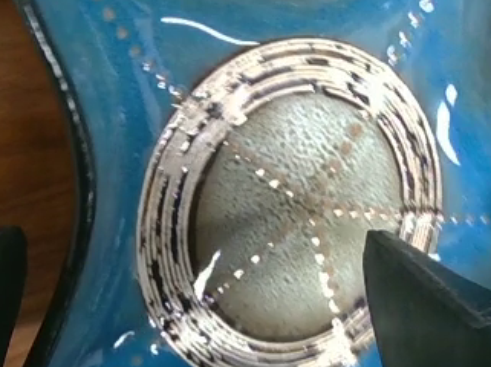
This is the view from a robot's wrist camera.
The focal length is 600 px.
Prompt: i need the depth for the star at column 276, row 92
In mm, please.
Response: Somewhere near 166 mm.

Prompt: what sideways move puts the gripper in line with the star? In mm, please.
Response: Looks like 22 mm to the right.

